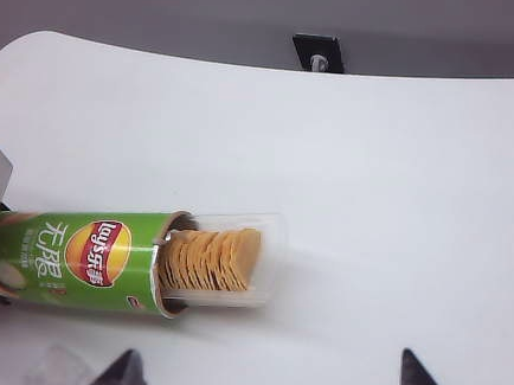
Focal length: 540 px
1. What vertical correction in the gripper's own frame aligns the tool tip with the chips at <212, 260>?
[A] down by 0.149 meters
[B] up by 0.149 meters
A
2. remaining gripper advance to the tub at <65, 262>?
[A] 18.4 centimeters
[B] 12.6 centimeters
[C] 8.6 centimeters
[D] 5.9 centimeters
A
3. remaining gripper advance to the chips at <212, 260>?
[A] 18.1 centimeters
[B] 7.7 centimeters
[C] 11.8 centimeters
A
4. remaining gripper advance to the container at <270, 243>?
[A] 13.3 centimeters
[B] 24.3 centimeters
B
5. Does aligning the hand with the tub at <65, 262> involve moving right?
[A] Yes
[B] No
B
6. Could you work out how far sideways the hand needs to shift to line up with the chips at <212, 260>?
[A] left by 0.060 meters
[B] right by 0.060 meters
A
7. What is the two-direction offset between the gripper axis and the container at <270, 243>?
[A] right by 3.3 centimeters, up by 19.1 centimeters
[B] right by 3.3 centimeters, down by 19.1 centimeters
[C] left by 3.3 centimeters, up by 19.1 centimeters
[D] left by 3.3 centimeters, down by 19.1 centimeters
D
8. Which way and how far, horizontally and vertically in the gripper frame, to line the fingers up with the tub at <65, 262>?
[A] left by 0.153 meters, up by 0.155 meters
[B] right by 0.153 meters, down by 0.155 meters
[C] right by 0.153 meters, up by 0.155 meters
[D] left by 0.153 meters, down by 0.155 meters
D
